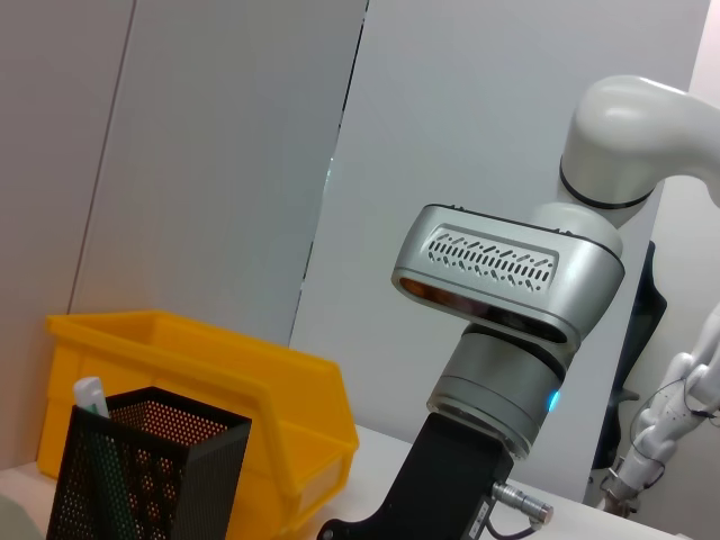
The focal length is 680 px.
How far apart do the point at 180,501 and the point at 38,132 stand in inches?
10.97

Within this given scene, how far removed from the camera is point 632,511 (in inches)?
76.59

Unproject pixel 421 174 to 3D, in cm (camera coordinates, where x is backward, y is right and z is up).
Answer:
(-86.4, 8.7, 12.5)

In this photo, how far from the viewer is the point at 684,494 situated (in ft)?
8.162

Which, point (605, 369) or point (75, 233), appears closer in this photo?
point (75, 233)

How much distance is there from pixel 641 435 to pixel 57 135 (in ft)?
5.916

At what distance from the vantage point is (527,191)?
2.715 feet

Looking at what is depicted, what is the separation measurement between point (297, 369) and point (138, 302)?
15.7 centimetres

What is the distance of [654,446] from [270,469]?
5.476ft

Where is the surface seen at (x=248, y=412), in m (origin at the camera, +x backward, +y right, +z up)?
(-0.456, -0.069, -0.092)

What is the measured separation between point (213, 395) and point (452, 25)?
598mm

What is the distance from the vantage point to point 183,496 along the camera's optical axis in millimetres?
345

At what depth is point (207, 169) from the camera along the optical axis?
25.88 inches

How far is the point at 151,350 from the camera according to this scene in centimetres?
47.7

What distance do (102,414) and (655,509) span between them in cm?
259.8

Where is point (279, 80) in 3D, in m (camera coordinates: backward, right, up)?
(-0.739, -0.078, 0.208)

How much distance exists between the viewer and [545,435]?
32.12 inches

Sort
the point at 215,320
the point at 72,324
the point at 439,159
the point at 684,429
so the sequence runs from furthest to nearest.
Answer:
1. the point at 684,429
2. the point at 439,159
3. the point at 215,320
4. the point at 72,324

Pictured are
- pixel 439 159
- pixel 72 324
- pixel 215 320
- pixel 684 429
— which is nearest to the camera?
pixel 72 324

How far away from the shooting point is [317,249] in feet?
2.955

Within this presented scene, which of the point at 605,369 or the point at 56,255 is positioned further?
the point at 605,369

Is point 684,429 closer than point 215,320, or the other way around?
point 215,320

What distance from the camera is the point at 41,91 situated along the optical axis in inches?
18.39
